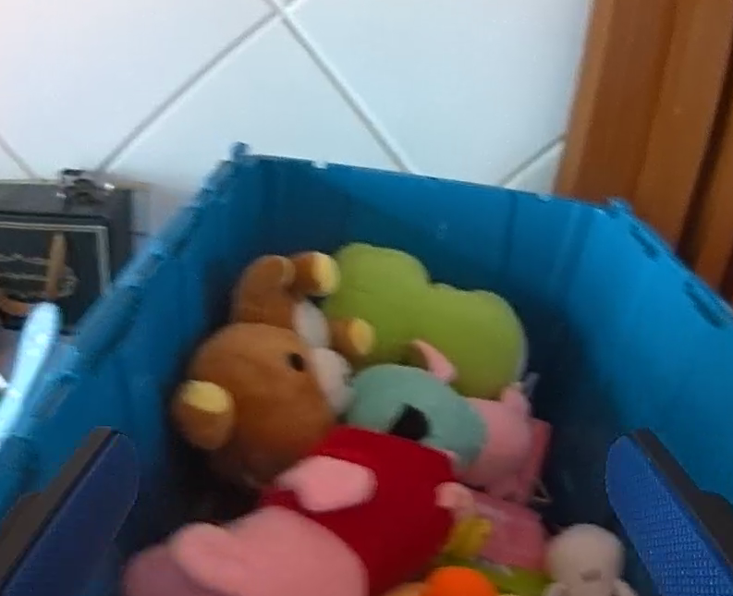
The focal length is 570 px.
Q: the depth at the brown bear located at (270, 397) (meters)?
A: 0.340 m
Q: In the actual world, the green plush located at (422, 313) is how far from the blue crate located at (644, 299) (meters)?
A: 0.195 m
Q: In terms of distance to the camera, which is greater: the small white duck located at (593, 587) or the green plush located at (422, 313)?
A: the green plush
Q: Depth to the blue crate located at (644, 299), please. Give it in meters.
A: 0.450 m
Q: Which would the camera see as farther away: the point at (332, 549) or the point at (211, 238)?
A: the point at (211, 238)
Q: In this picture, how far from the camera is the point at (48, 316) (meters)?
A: 0.488 m
